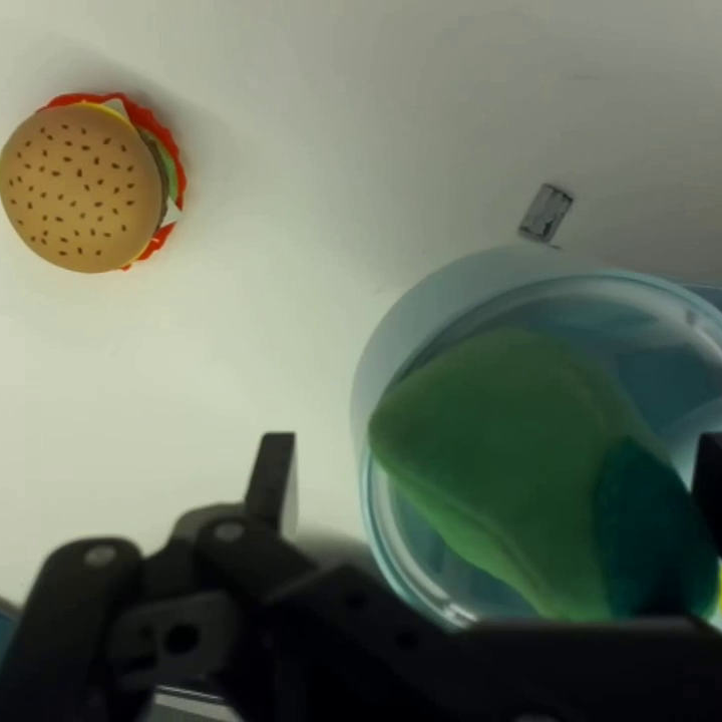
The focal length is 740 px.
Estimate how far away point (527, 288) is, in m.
0.190
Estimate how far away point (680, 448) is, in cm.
19.0
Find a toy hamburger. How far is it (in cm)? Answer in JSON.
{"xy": [89, 161], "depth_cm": 29.1}
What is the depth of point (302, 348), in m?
0.380
